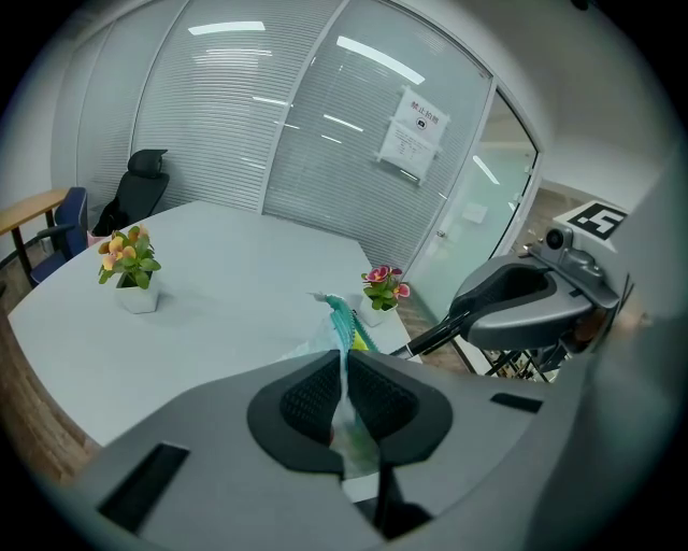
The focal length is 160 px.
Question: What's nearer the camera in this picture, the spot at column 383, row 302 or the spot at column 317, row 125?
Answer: the spot at column 383, row 302

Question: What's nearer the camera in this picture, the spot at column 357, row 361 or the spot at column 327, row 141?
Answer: the spot at column 357, row 361

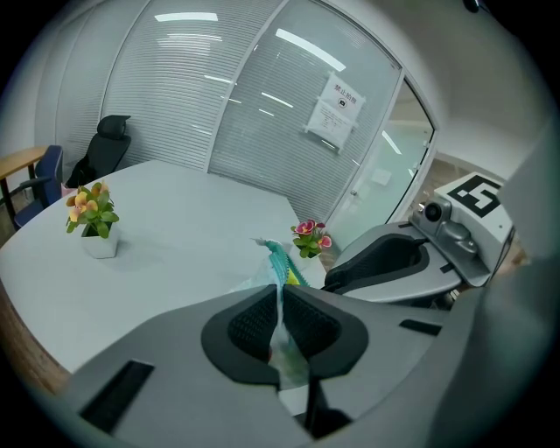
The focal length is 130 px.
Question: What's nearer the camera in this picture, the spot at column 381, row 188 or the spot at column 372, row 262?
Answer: the spot at column 372, row 262

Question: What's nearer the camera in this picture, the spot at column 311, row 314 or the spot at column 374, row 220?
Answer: the spot at column 311, row 314

